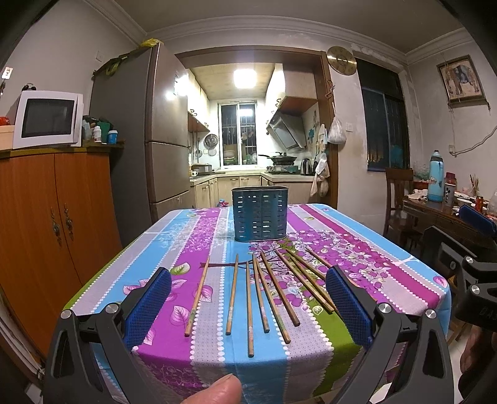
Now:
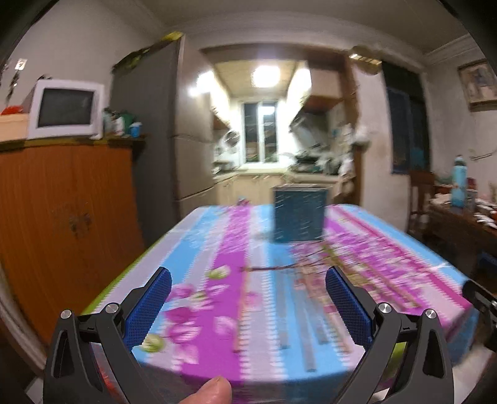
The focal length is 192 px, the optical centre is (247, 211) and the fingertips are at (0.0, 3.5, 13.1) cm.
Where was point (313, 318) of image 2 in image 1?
[260, 309]
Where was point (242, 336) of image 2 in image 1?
[193, 323]
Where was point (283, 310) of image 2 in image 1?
[232, 301]
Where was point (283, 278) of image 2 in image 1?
[238, 273]
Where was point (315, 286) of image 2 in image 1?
[268, 280]
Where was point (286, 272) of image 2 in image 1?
[243, 268]
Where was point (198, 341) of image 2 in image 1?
[155, 327]
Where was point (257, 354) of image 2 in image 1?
[204, 339]
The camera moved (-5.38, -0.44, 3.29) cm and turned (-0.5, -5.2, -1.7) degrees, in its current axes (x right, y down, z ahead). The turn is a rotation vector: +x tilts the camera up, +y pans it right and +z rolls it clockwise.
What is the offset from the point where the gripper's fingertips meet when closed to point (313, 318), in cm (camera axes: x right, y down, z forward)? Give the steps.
Same point in image 1: (260, 309)
Lens distortion: too large to triangulate
Depth by eye: about 22.9 cm
Right of the camera: about 9.3 cm
Down from the camera: about 15.0 cm
Offset = (right, down, depth) - fingertips = (9.3, 15.0, 22.9) - (0.0, 3.5, 13.1) = (9.3, 11.5, 9.8) cm
If I closed now, would that point be between the fingertips? no
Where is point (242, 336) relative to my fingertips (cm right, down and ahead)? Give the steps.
Same point in image 1: (193, 323)
Lens distortion: too large to triangulate
Depth by eye: about 20.8 cm
Right of the camera: about -0.6 cm
Down from the camera: about 15.9 cm
Offset = (right, down, depth) - fingertips = (-0.6, 15.9, 20.8) - (0.0, 3.5, 13.1) = (-0.6, 12.4, 7.7) cm
If I closed now, would that point be between the fingertips? no
